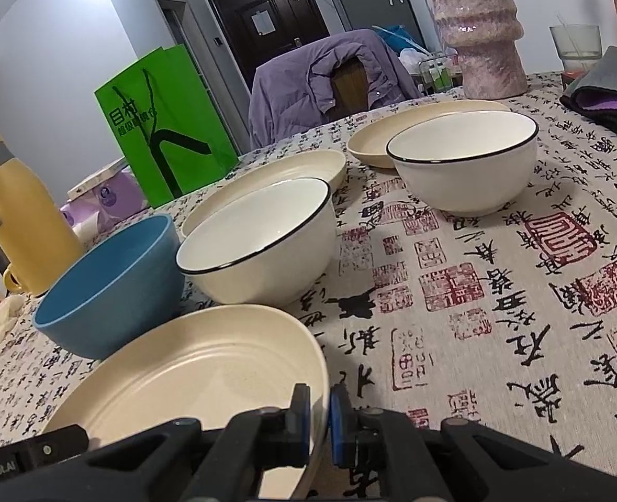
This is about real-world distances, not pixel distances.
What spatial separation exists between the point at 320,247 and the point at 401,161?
8.4 cm

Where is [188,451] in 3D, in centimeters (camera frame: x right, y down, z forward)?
(-2.7, 4.4, 7.6)

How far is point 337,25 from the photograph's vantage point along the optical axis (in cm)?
430.5

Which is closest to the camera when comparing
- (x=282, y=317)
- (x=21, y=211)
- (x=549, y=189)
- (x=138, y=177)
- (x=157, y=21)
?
(x=282, y=317)

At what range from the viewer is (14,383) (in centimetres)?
35.5

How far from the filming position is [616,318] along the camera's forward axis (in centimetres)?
14.9

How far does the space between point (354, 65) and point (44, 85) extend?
2.96 metres

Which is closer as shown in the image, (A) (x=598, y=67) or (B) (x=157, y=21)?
(A) (x=598, y=67)

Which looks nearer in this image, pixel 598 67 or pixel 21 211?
pixel 598 67

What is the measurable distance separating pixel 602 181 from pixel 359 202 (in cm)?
22.9

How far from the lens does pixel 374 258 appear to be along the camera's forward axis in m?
0.28

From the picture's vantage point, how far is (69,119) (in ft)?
9.10

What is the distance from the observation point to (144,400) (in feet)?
0.71

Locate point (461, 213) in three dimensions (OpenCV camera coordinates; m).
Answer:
(0.112, -0.030, 0.271)

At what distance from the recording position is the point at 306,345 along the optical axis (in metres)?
0.17

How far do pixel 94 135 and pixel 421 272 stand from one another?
11.049 feet

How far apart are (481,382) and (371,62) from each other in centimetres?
119.0

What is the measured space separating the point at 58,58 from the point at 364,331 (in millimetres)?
3566

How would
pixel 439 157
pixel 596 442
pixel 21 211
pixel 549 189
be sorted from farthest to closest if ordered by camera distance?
pixel 21 211 > pixel 439 157 > pixel 549 189 > pixel 596 442

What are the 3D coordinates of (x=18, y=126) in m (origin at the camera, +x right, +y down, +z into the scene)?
(-2.724, -1.281, 2.791)

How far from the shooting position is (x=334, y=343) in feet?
0.72

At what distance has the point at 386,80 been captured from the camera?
1148 mm

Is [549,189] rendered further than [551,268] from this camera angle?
Yes
